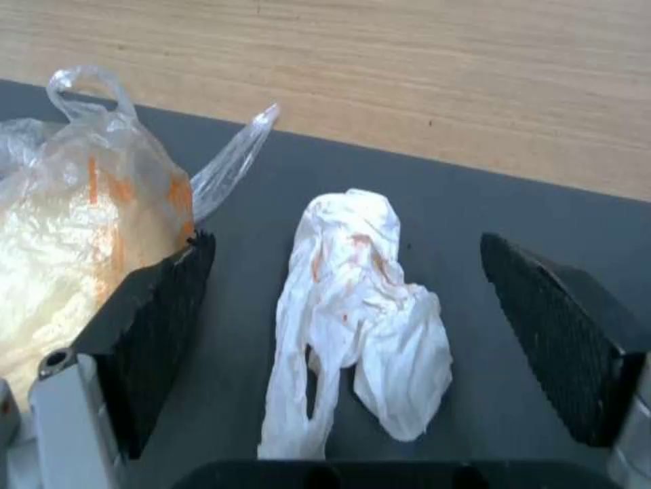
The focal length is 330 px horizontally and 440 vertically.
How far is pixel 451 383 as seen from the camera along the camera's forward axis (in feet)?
0.441

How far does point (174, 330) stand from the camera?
0.097m

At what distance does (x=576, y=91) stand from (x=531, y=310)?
0.220m

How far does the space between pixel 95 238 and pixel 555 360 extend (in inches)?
5.50

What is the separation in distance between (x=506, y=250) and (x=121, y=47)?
0.297 meters

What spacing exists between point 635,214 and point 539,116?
7.5 cm

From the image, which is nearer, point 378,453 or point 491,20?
point 378,453

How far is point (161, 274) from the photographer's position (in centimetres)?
9.4

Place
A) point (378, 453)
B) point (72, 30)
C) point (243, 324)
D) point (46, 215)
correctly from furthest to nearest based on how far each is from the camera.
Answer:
point (72, 30) → point (243, 324) → point (378, 453) → point (46, 215)

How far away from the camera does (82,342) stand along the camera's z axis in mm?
73

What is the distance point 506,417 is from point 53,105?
0.972 feet

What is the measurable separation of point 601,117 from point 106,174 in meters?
0.298

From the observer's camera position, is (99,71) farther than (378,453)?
Yes

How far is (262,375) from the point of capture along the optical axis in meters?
0.132

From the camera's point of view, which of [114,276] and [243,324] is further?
[243,324]

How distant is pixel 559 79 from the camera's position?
0.253 m

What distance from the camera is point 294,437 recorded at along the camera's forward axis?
4.23 inches

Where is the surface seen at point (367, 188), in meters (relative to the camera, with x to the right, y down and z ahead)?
(0.023, -0.023, 0.186)

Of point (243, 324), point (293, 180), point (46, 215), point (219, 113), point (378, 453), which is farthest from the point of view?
point (219, 113)

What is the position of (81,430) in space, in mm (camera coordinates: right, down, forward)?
(-45, 26, 61)

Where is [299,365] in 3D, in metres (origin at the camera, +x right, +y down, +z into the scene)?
(-0.009, 0.032, 0.115)

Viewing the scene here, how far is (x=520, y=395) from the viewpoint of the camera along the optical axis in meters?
0.132

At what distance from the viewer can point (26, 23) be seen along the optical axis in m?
0.277
